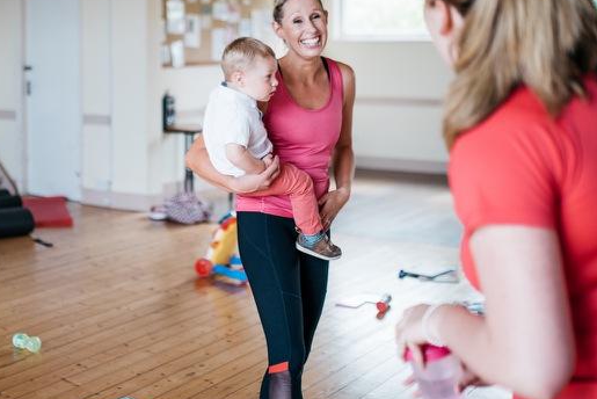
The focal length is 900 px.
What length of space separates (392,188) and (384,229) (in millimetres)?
2123

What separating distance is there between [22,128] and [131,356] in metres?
5.33

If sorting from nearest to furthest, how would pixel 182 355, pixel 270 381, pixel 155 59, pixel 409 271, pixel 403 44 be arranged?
pixel 270 381 < pixel 182 355 < pixel 409 271 < pixel 155 59 < pixel 403 44

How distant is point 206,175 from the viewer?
2.70 metres

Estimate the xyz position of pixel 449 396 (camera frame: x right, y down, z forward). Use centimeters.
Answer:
(22, 29, 130)

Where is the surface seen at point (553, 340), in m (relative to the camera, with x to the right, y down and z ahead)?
(0.28, 0.16, 0.99)

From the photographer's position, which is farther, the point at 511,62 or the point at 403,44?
the point at 403,44

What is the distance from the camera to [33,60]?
28.9ft

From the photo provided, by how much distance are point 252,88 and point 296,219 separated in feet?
1.30

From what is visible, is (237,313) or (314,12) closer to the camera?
(314,12)

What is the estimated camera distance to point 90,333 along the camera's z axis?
457cm

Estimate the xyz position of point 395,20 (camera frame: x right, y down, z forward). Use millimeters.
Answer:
(1144, -2105, 10533)

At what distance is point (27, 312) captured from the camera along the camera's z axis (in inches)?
194

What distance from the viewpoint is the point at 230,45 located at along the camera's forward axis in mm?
2657

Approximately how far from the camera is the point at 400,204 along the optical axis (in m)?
8.53

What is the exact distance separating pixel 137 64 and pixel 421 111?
3616mm

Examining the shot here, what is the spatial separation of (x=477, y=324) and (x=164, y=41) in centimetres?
737

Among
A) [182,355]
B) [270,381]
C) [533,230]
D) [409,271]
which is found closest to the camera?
[533,230]

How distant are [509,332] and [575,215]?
15 centimetres

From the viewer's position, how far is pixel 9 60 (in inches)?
353

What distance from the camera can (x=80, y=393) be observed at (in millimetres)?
3737

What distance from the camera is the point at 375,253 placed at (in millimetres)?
6460

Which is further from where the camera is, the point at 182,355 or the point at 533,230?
the point at 182,355
